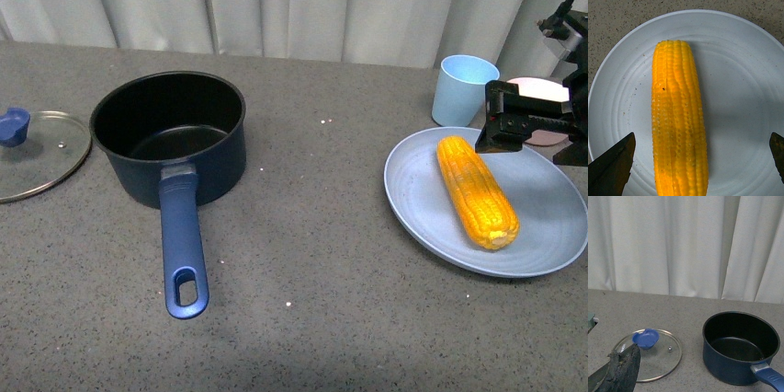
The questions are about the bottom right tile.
### Find: distance between gripper tips and the pot at <740, 346>.
(1) 20.4 centimetres (2) 42.0 centimetres
(2)

